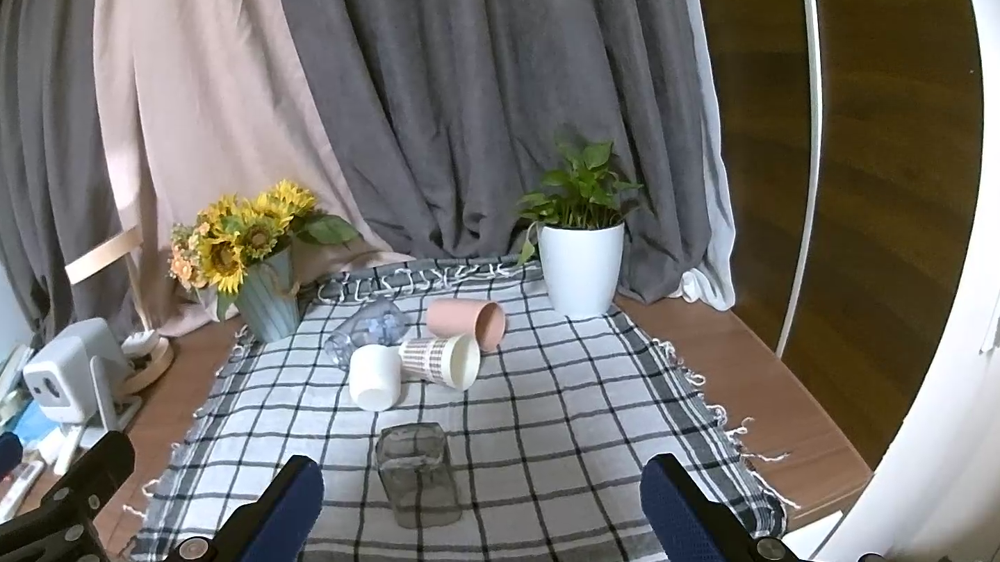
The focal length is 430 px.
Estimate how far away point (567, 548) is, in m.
0.343
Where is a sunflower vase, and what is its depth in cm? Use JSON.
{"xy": [267, 281], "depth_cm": 65.0}
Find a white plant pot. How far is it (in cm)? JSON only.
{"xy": [578, 274], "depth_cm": 63.0}
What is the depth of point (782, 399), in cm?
45.8
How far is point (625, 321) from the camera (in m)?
0.640
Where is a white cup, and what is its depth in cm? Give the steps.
Position in the image: (374, 375)
Endpoints: (374, 344), (374, 411)
Size in the image = 411 − 344 = 67 px
Actual size ≈ 8.3 cm
Depth = focal length × actual size ÷ size in the image = 430 × 8.3 ÷ 67 = 53.3 cm
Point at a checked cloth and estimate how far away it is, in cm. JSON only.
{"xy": [545, 420], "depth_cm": 48.8}
